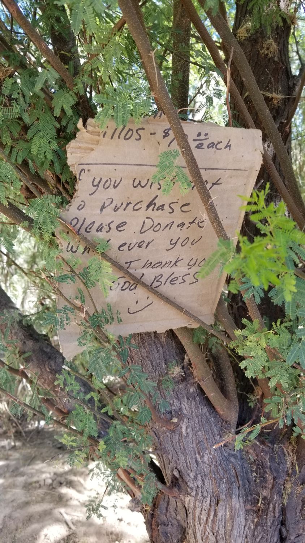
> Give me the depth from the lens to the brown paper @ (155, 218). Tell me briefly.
About 77 centimetres from the camera.
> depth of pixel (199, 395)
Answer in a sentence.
I'd estimate 96 centimetres.
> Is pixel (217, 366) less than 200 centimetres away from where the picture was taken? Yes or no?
yes
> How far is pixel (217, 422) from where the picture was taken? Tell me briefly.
Maybe 96 centimetres.
